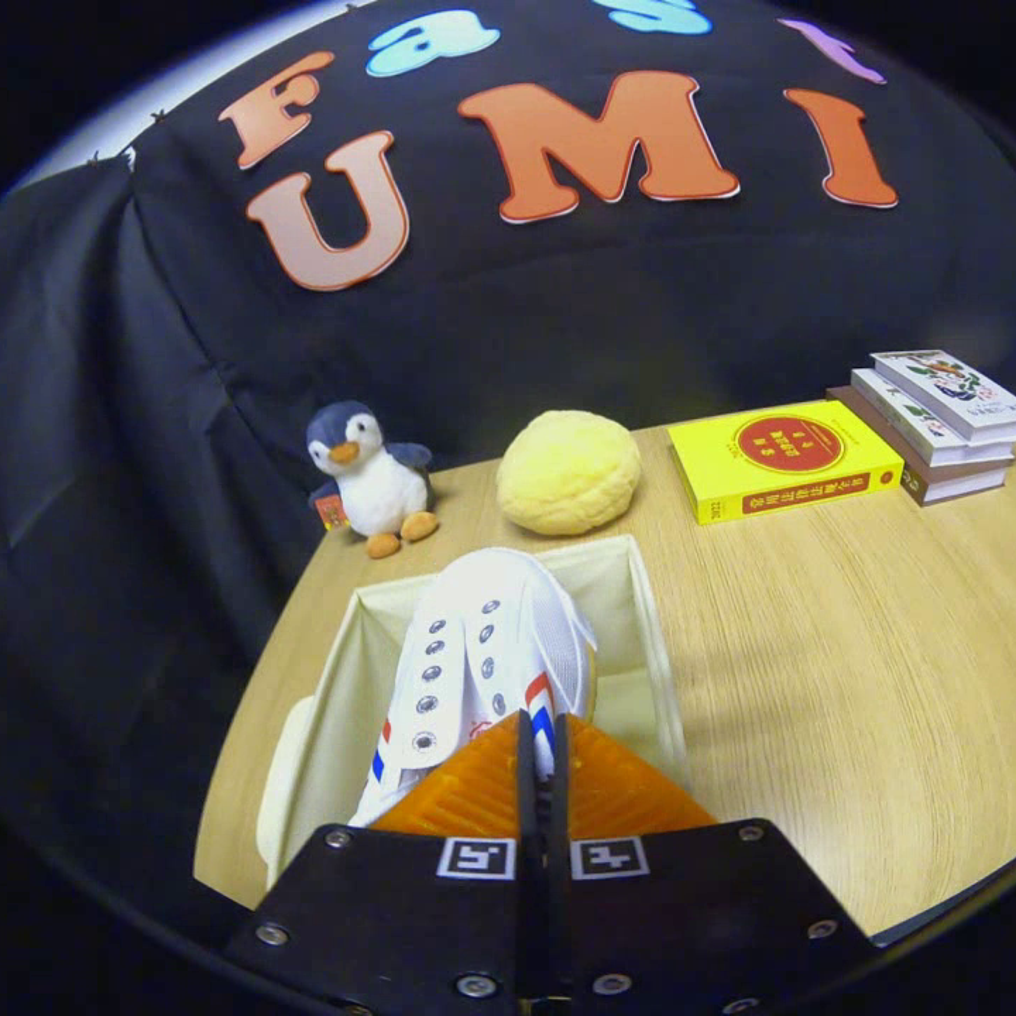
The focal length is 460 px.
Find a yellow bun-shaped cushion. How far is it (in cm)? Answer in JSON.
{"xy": [567, 472], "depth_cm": 47.4}
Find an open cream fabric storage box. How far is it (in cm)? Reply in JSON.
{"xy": [661, 663], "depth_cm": 18.7}
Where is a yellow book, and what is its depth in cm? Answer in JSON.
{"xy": [781, 456], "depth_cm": 48.7}
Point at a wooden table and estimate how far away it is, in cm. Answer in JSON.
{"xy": [893, 678], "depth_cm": 27.4}
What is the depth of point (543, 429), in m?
0.51
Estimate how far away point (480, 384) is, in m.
0.76
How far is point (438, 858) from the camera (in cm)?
6.1
